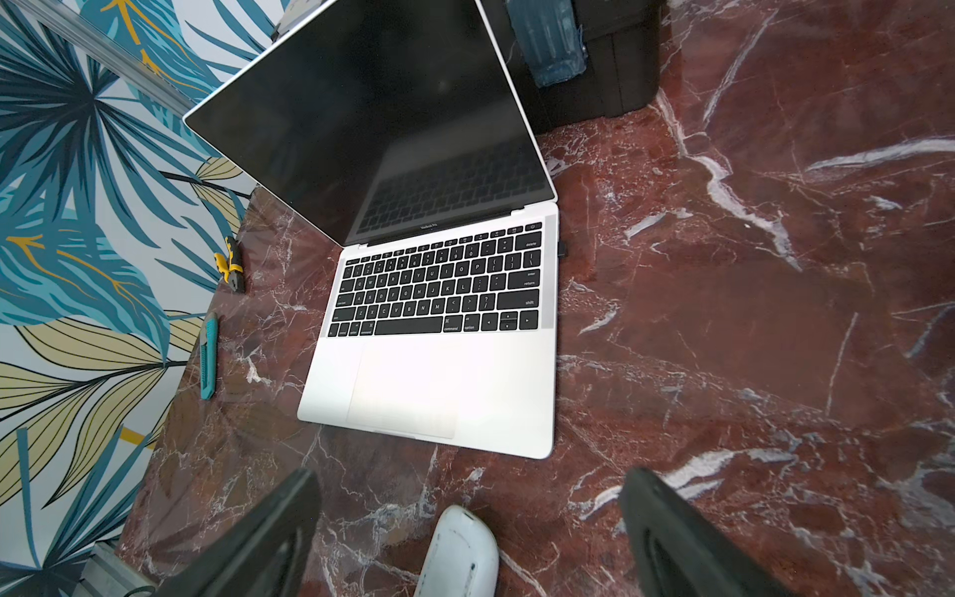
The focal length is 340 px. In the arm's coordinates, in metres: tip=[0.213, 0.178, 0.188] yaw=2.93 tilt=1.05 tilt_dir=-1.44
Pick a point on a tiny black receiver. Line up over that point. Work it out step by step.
Tiny black receiver: pixel (562, 248)
Spot straight below the gripper: (598, 487)
Gap right in the image ~ 0.001 m
Gap up in the image ~ 0.178 m
Image right, in the arm's axes = (cos(yaw), sin(yaw)) = (cos(2.93), sin(2.93)) = (-0.978, 0.210)
Image up, in the arm's axes = (-sin(yaw), cos(yaw)) = (-0.210, -0.978)
Move = gap right * image right + gap up * image up = 0.001 * (-0.978, 0.210) + 0.178 * (-0.210, -0.978) = (-0.038, -0.174) m
New position = tip + move = (0.213, 0.178) + (-0.038, -0.174) = (0.175, 0.004) m
Distance to move = sqrt((-0.038)**2 + (-0.174)**2) = 0.178 m
Lined up to begin with (within 0.02 m)? 0.178 >= 0.02, so no
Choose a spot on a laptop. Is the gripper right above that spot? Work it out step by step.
Laptop: pixel (438, 392)
Spot straight below the gripper: (598, 487)
Gap right in the image ~ -0.128 m
Gap up in the image ~ 0.071 m
Image right, in the arm's axes = (cos(yaw), sin(yaw)) = (cos(2.93), sin(2.93)) = (-0.978, 0.210)
Image up, in the arm's axes = (-sin(yaw), cos(yaw)) = (-0.210, -0.978)
Move = gap right * image right + gap up * image up = -0.128 * (-0.978, 0.210) + 0.071 * (-0.210, -0.978) = (0.110, -0.096) m
New position = tip + move = (0.213, 0.178) + (0.110, -0.096) = (0.323, 0.082) m
Distance to move = sqrt(0.110**2 + (-0.096)**2) = 0.146 m
Lined up (within 0.02 m)? 0.146 >= 0.02, so no
